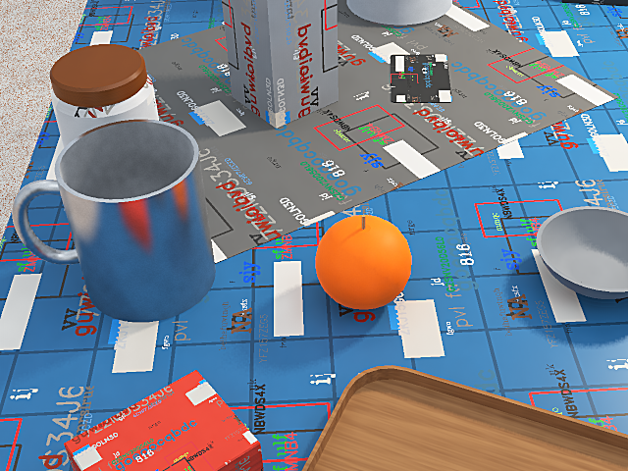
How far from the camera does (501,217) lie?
654mm

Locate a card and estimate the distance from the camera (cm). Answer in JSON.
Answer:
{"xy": [420, 78], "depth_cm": 80.8}

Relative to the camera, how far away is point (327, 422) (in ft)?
1.639

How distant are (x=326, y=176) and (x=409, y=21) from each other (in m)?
0.262

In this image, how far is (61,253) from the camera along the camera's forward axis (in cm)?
59.4

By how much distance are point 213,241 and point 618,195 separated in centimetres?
31.0

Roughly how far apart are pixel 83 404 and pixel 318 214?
22.7cm

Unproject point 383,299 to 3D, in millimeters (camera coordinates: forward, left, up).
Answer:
(561, -44, -41)

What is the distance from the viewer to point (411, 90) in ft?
2.601

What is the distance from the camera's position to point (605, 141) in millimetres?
725

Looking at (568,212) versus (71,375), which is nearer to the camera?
(71,375)

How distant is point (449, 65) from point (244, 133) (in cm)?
21.6

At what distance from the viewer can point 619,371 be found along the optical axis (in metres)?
0.538

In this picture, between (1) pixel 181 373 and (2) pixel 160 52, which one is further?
(2) pixel 160 52

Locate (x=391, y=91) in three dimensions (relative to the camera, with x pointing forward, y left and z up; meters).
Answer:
(0.793, -0.070, 0.130)

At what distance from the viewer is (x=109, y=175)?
1.973ft

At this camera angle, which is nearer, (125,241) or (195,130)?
(125,241)

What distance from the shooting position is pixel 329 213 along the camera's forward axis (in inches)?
26.12
